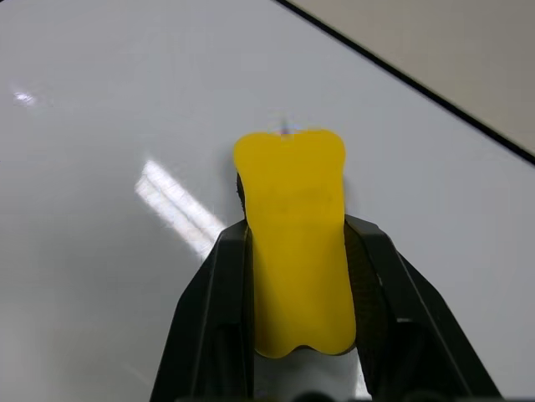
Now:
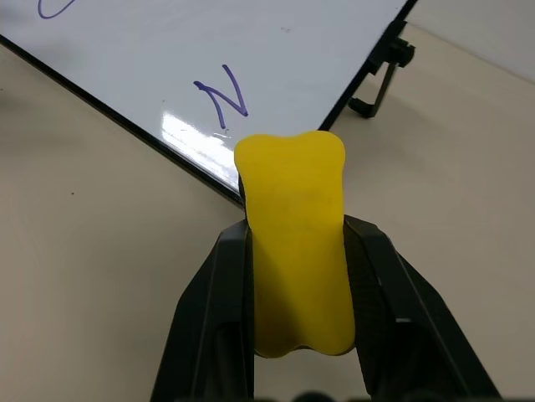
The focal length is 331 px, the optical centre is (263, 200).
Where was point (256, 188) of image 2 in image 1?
moved
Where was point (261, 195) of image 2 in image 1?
moved
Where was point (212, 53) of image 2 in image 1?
hidden
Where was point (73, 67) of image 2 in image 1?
out of view
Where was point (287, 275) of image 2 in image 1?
moved
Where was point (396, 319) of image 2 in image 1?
on the gripper
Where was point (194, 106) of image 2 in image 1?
out of view
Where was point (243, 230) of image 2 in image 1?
on the gripper
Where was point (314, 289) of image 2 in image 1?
moved
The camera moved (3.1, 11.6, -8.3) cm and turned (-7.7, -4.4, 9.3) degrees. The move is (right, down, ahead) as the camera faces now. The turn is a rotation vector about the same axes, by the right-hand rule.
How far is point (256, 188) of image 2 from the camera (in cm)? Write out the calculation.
Match in image 1: it moved, so can't triangulate
Depth ≈ 9.6 cm
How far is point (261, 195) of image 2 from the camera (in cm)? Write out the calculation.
Match in image 1: it moved, so can't triangulate
Depth ≈ 9.5 cm
